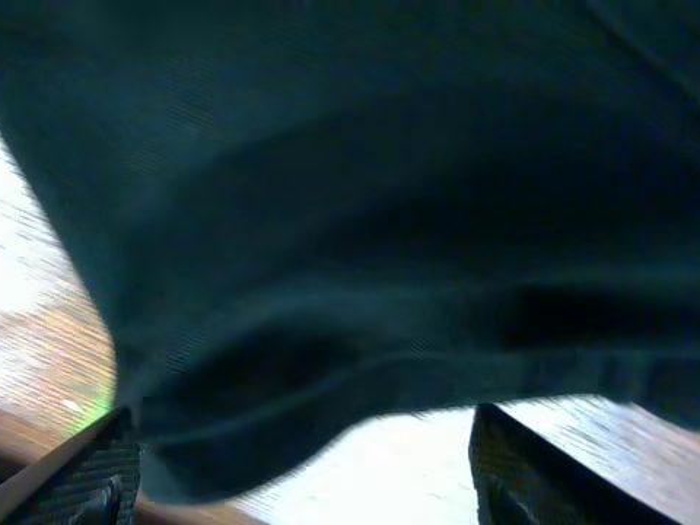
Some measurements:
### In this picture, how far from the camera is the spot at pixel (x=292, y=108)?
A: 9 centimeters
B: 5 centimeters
A

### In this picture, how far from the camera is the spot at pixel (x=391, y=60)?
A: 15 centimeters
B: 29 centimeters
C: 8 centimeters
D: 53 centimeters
C

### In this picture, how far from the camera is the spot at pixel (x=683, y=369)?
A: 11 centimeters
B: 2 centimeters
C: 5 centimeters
A

